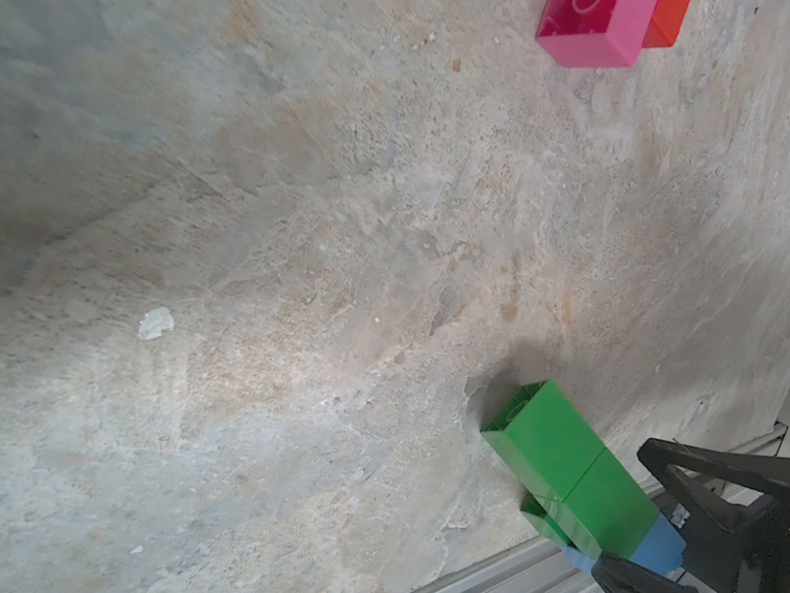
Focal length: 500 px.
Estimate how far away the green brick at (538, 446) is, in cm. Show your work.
Real span ~ 3.8 cm
Endpoints: (511, 469), (578, 413)
Apparent span = sqrt((578 - 511)**2 + (469 - 413)**2) = 87 px
Distance = focal length * real span / apparent span = 500 * 3.8 / 87 = 21.8 cm
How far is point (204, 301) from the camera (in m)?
0.133
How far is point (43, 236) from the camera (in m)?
0.107
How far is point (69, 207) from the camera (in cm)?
10.8
